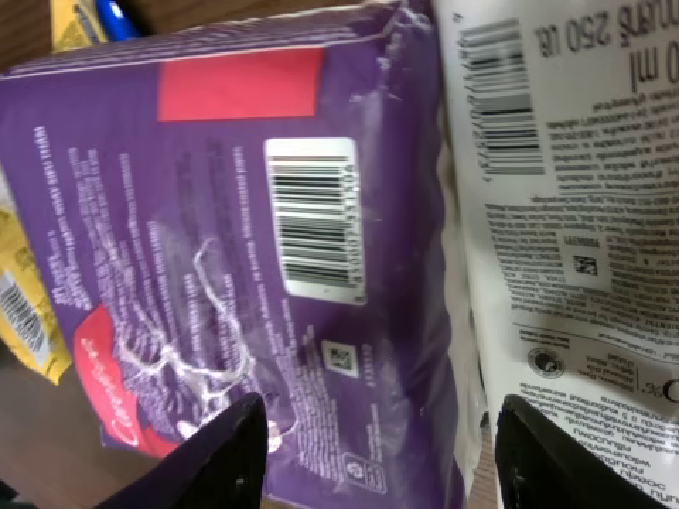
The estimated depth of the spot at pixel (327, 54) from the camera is 3 inches.
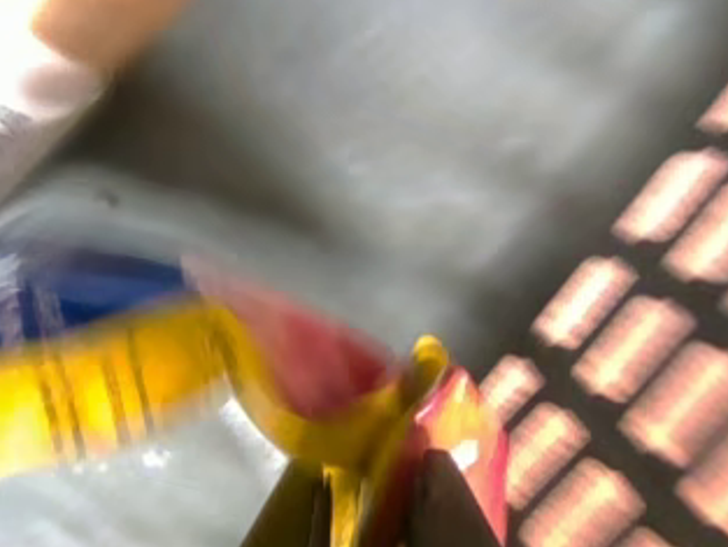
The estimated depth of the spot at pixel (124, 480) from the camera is 9 inches.
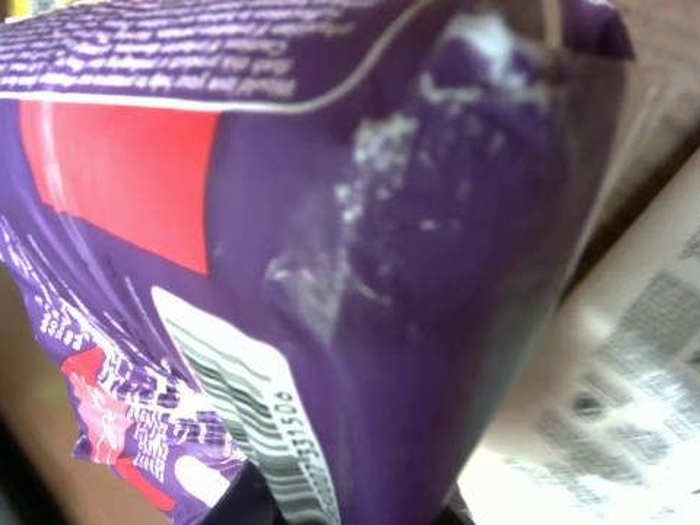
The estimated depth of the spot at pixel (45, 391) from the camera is 12 inches.
